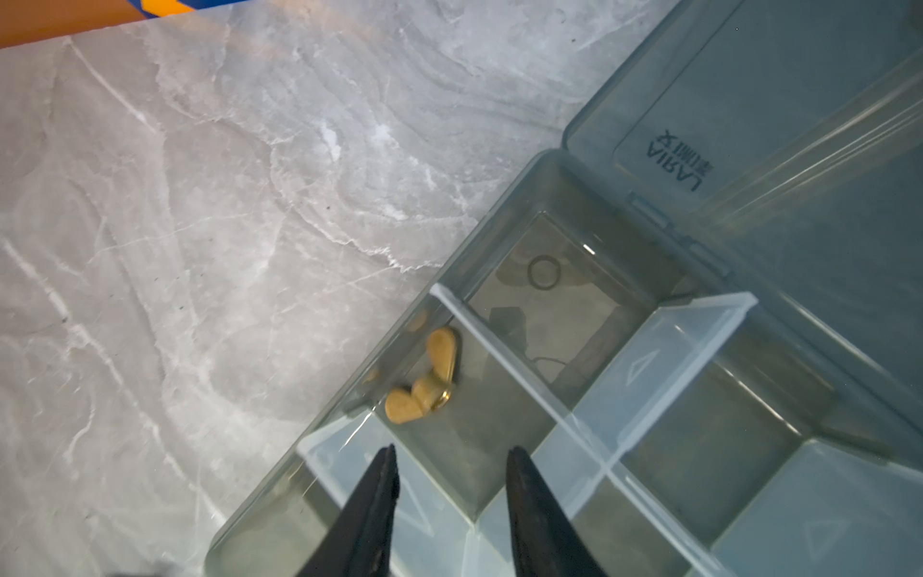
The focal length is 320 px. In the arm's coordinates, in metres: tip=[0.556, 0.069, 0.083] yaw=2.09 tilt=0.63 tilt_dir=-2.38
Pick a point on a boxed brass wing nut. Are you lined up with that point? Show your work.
Boxed brass wing nut: pixel (424, 380)
Where the gripper would land if it went straight down: (470, 413)
Error right in the picture ≈ -0.019 m
Error up in the picture ≈ 0.015 m
Picture right, in the arm's axes = (cos(yaw), sin(yaw)) = (cos(2.09), sin(2.09)) = (-0.496, 0.868)
Picture up, in the arm's axes = (-sin(yaw), cos(yaw)) = (-0.868, -0.496)
Move = error right × picture right + error up × picture up = -0.019 × (-0.496, 0.868) + 0.015 × (-0.868, -0.496) = (-0.004, -0.024) m
Target = tip + move = (0.556, 0.069) + (-0.004, -0.024) = (0.552, 0.045) m
Distance to move = √((-0.004)² + (-0.024)²) = 0.024 m
Lined up (within 0.02 m)? 0.024 ≥ 0.02, so no
